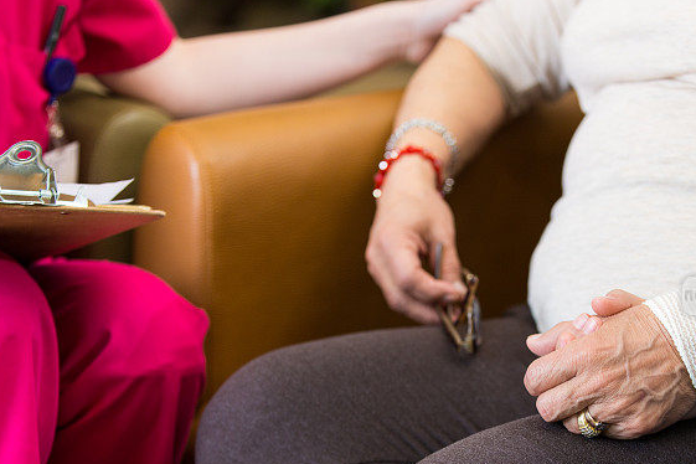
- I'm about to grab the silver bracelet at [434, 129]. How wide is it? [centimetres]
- 6.1 centimetres
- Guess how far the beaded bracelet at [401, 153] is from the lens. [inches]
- 51.1 inches
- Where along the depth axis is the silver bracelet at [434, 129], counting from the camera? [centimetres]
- 131.3 centimetres
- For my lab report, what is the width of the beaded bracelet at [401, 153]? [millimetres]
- 69 millimetres
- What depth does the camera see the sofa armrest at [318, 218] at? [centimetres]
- 131.7 centimetres
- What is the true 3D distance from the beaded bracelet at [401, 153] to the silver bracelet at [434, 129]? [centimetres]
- 4.0 centimetres
